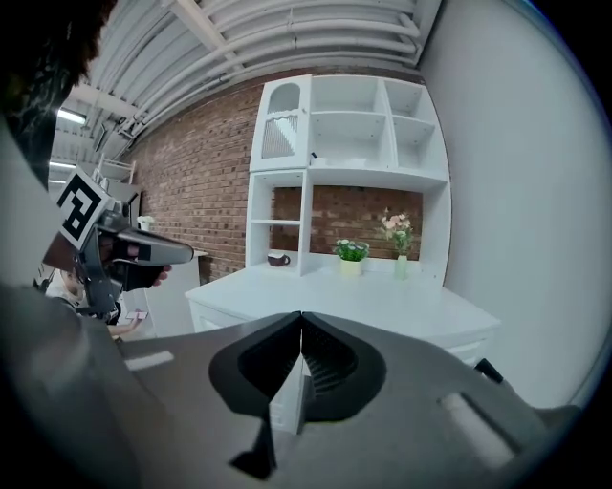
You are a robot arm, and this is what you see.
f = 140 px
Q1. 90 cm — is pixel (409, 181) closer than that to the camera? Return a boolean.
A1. True

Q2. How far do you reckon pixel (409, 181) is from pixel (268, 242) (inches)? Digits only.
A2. 34.8

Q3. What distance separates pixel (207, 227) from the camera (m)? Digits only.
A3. 1.122

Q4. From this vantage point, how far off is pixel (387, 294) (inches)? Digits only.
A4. 19.1

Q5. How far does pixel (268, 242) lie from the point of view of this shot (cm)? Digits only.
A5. 91.7

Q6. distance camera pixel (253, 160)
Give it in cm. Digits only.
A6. 65.8

